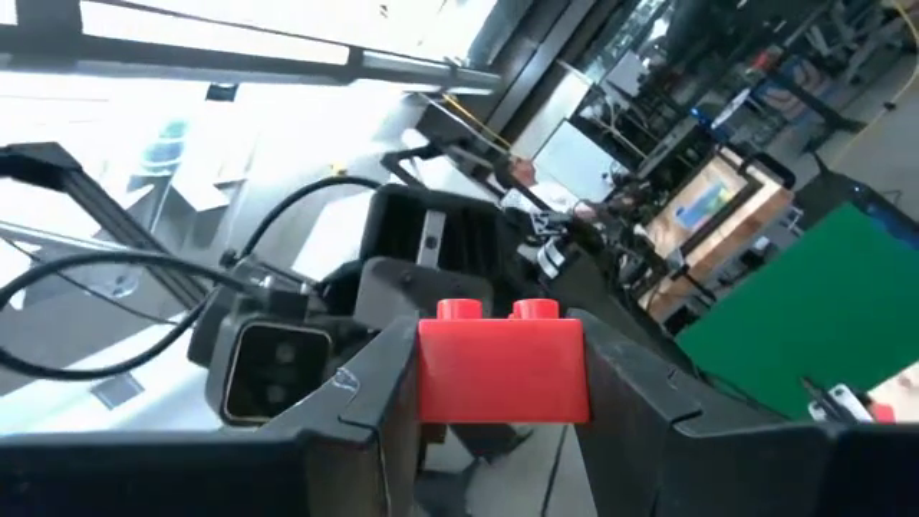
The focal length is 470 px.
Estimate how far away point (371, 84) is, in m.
2.382
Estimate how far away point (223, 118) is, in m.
2.319
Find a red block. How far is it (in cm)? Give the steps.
Pixel: (501, 368)
Opposite edges: (503, 318), (504, 422)
Size in pixels = √((504 - 503)² + (422 - 318)²) = 104 px
True size ≈ 2.0 cm
Depth = focal length · true size / size in pixels = 470 · 2.0 / 104 = 9.0 cm
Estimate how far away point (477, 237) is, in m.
0.232
